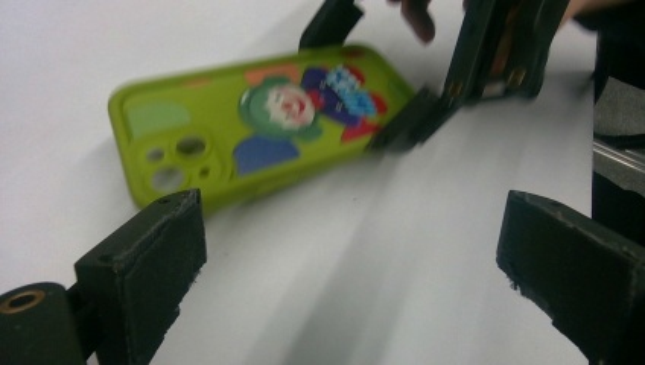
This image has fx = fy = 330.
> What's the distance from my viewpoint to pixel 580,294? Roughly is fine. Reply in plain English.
The depth of pixel 580,294 is 7 cm.
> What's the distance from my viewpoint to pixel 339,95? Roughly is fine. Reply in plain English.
The depth of pixel 339,95 is 18 cm.
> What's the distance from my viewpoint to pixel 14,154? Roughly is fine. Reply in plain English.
The depth of pixel 14,154 is 17 cm.
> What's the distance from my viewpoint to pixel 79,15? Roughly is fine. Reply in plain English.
The depth of pixel 79,15 is 23 cm.
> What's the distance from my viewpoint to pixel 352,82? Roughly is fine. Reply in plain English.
The depth of pixel 352,82 is 18 cm.
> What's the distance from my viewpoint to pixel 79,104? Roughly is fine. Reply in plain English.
The depth of pixel 79,104 is 19 cm.
